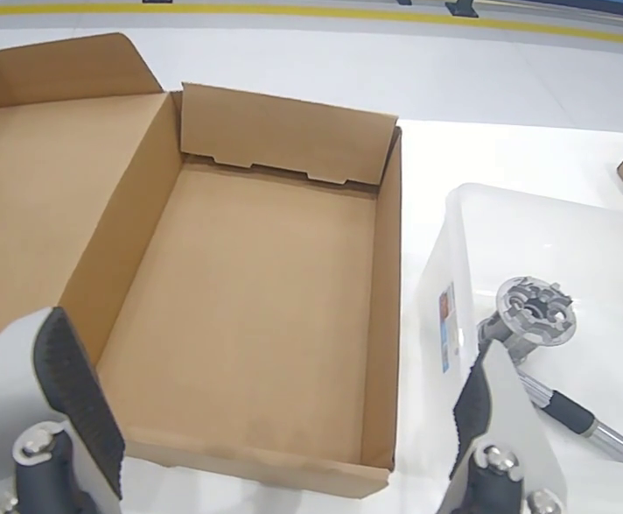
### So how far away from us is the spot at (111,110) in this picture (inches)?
14.9 inches.

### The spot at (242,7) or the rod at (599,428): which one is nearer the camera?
The rod at (599,428).

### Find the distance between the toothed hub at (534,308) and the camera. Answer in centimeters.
32.2 centimeters.

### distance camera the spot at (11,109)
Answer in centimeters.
40.0 centimeters.

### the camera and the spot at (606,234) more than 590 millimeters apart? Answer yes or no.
No.

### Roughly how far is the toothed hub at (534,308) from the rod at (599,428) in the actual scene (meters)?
0.101 meters.

